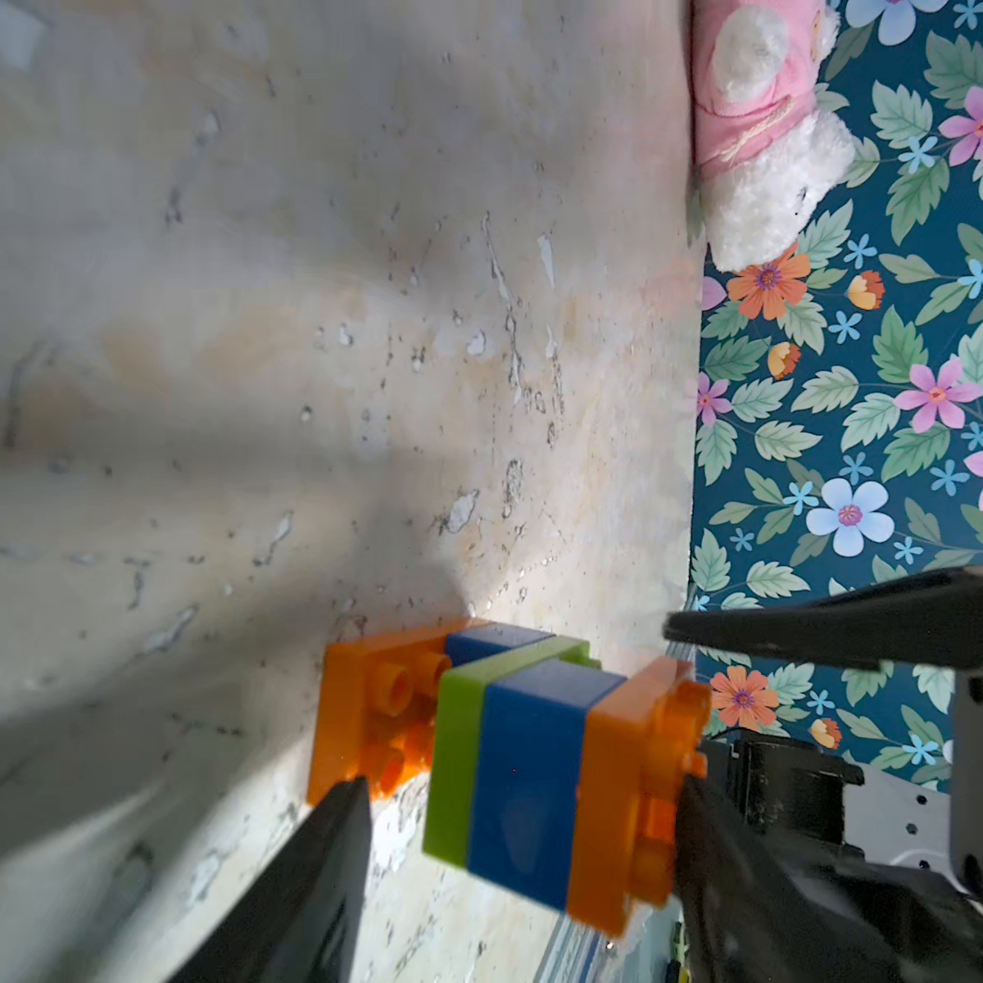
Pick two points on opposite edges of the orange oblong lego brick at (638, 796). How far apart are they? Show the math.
Actual size ≈ 1.7 cm
Opposite edges: (578, 790), (677, 800)
Apparent size = sqrt((677 - 578)^2 + (800 - 790)^2) = 100 px
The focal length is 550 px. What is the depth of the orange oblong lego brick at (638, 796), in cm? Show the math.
Distance = focal length * actual size / apparent size = 550 * 1.7 / 100 = 9.3 cm
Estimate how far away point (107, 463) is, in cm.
7.5
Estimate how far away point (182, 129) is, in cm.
8.1
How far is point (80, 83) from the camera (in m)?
0.069
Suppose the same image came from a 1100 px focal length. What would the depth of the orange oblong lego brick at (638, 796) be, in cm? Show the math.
Distance = focal length * actual size / apparent size = 1100 * 1.7 / 100 = 18.7 cm
